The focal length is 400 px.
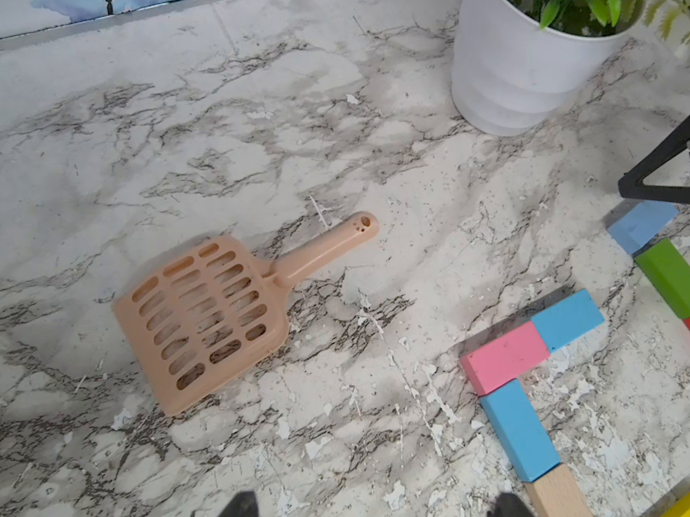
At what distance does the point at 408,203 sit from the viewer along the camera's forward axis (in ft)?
1.123

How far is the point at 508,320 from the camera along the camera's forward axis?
0.310 m

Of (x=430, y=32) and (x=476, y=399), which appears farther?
(x=430, y=32)

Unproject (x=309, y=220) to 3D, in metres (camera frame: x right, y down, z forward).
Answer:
(-0.028, -0.027, 0.328)

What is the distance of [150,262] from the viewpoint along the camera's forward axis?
305 millimetres

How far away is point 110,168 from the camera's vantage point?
33.0cm

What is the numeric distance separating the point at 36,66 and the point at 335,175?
0.261 m

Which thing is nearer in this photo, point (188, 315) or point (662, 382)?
point (188, 315)

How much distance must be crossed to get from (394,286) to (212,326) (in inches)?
5.29

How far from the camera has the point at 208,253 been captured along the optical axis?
28.6 cm

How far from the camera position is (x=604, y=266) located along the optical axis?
0.335 metres

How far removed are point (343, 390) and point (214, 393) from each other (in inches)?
3.42

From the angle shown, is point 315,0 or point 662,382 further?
point 315,0

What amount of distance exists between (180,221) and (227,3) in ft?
0.728

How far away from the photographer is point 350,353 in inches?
11.46

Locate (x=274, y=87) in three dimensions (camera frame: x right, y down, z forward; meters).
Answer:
(-0.062, -0.143, 0.375)

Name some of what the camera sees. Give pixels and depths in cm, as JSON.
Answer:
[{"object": "tan scoop", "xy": [202, 318], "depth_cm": 26.9}]

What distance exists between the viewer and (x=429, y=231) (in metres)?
0.333
